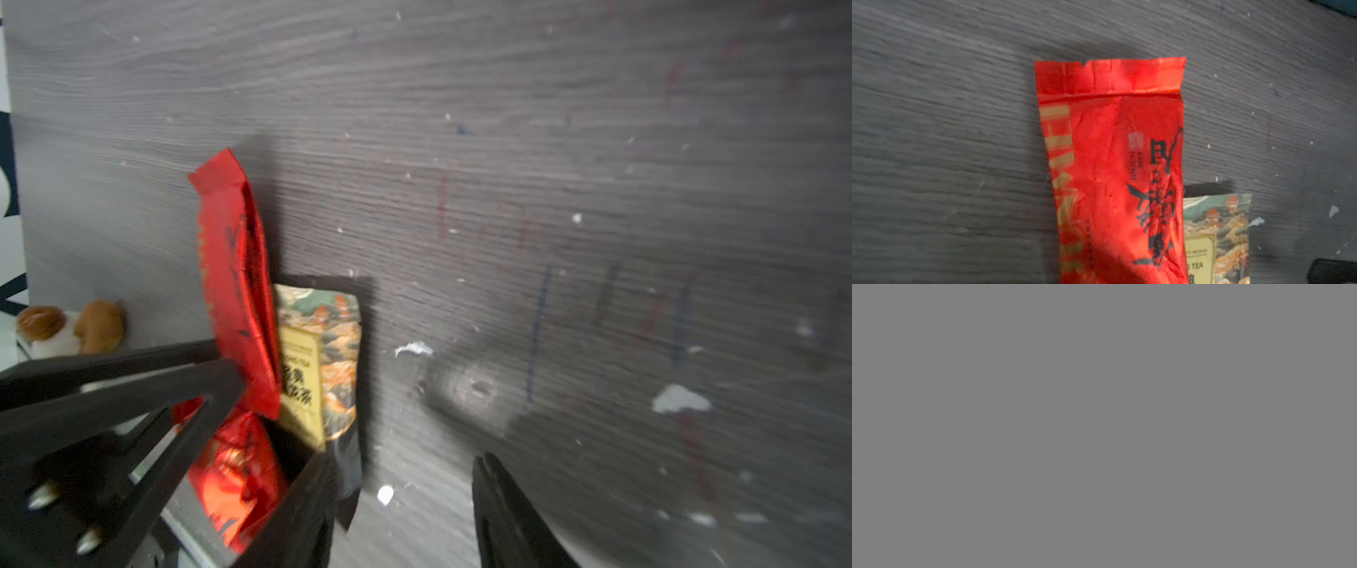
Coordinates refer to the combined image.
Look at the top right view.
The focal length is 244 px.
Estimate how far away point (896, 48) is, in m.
0.07
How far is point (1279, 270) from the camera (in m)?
0.14
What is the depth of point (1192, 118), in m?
0.12
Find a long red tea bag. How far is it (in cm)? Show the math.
Location: (1111, 175)
Edges: (1058, 231), (1183, 228)
Size in the image = √((1183 - 1058)² + (231 - 228)²) = 125 px
Real size ≈ 4.6 cm
Distance from the camera = focal length · real size / size in the image = 244 · 4.6 / 125 = 9.0 cm
